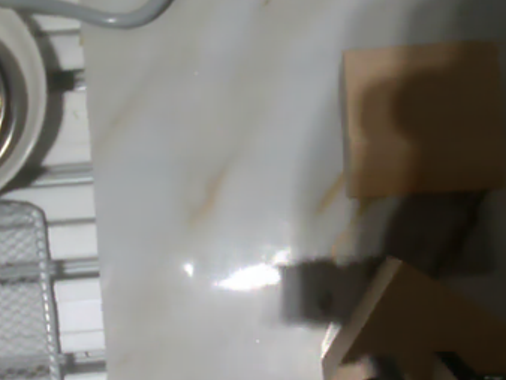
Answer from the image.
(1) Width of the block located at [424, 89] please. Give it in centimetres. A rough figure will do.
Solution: For the block located at [424, 89], the width is 6 centimetres.
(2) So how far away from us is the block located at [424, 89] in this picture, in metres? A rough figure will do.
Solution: In camera coordinates, the block located at [424, 89] has a depth of 0.26 metres.
